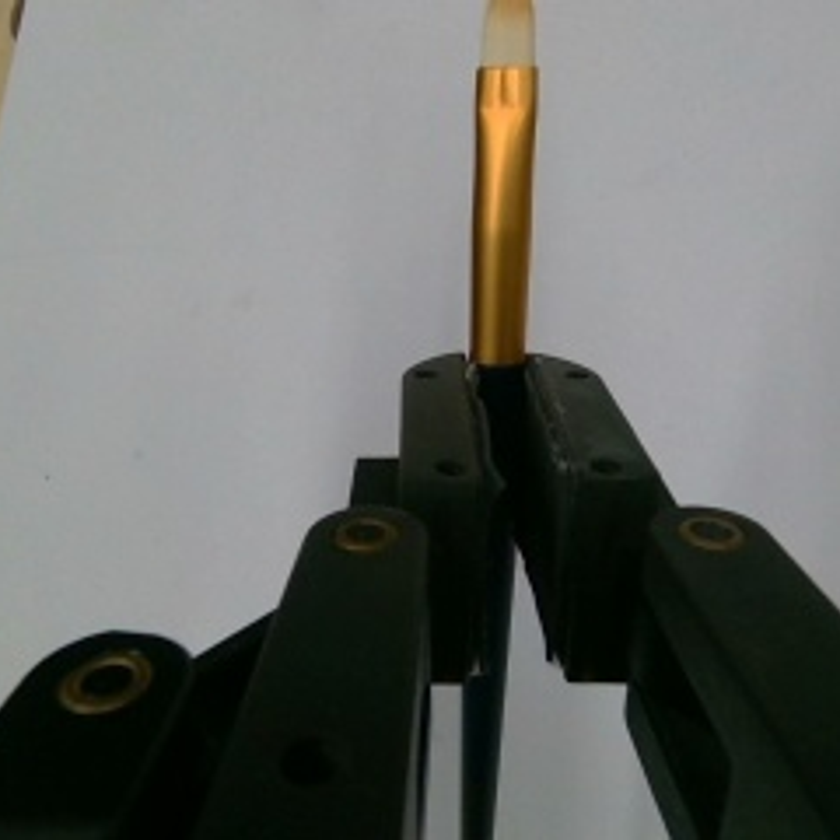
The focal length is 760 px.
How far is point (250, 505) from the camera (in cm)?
23.9
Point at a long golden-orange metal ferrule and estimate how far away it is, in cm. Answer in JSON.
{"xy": [502, 82], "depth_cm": 8.0}
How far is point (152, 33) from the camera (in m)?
0.307
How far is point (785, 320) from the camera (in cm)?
19.9
